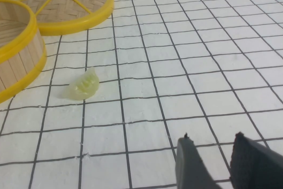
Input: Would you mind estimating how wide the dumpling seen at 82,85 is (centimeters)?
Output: It measures about 4.9 centimeters.
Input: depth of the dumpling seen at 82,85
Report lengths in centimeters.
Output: 31.8 centimeters or so.
